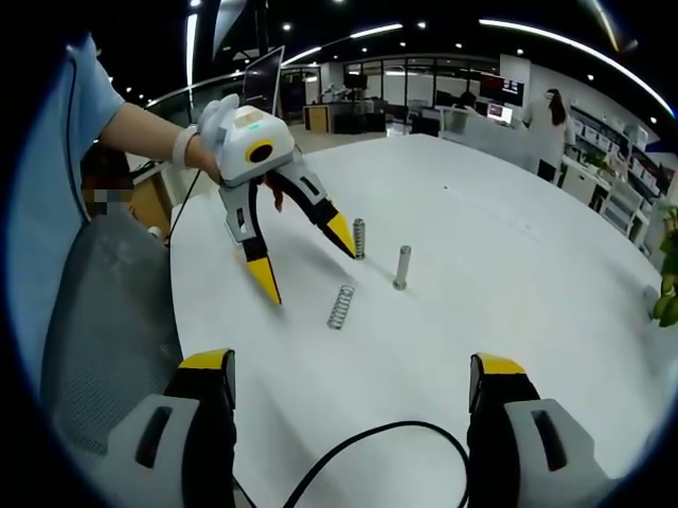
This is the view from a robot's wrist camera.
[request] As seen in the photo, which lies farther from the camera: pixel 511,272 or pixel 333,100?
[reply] Pixel 333,100
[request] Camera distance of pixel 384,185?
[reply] 488 mm
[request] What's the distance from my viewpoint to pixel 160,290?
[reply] 276 mm
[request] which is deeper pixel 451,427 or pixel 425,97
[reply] Pixel 425,97
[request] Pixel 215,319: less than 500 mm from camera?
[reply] Yes
